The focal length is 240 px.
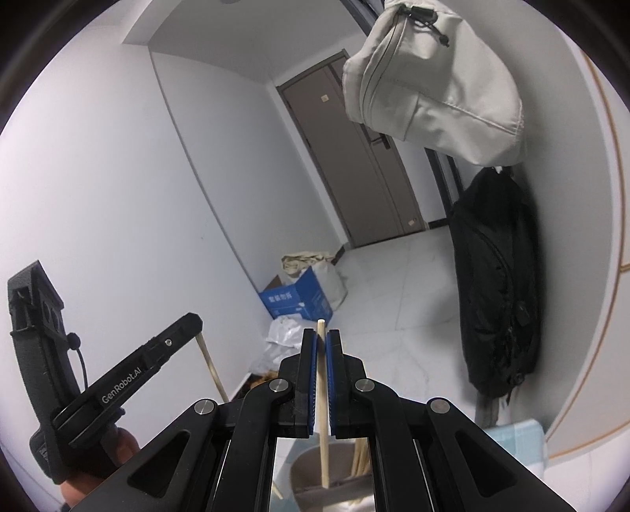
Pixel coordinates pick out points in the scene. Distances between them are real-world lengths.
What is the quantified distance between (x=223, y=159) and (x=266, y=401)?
1.667 metres

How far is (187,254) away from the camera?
1085mm

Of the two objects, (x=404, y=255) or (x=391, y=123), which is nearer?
(x=391, y=123)

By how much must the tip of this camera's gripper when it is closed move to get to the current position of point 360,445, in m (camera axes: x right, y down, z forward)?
(0.036, 0.132, 0.064)

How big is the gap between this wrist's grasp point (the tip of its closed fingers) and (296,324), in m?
1.234

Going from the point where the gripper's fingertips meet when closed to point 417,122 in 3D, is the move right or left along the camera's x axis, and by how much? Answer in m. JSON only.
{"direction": "right", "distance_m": 0.104}

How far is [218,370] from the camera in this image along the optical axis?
3.574ft

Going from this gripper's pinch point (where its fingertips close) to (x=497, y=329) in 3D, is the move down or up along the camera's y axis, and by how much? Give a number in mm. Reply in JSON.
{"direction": "down", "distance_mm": 54}

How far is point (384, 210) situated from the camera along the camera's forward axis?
2.335m

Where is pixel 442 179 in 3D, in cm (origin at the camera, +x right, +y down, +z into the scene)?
(41.4, -32.6, 72.0)

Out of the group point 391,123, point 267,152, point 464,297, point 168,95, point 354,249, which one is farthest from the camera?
point 354,249

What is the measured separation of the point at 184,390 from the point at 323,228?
1.895 metres

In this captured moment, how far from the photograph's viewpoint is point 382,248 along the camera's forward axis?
7.563ft

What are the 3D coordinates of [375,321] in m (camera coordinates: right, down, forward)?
(0.302, 0.278, 1.367)

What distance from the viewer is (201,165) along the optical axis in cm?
122.9

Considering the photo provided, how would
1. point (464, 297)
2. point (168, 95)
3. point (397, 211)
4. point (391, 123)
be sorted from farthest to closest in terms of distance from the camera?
1. point (397, 211)
2. point (168, 95)
3. point (464, 297)
4. point (391, 123)

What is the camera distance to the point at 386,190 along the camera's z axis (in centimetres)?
221.3

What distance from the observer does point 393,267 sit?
187.2 cm

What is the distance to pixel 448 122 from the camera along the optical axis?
20.9 cm

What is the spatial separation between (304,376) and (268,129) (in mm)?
2283

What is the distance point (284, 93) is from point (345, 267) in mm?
1949

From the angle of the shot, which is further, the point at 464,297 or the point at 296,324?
the point at 296,324

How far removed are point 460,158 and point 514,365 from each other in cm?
36.6

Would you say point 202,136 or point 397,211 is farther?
point 397,211

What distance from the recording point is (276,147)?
6.345 feet

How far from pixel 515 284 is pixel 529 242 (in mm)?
68

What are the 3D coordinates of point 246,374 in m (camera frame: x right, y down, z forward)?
(-0.427, 0.563, 1.229)
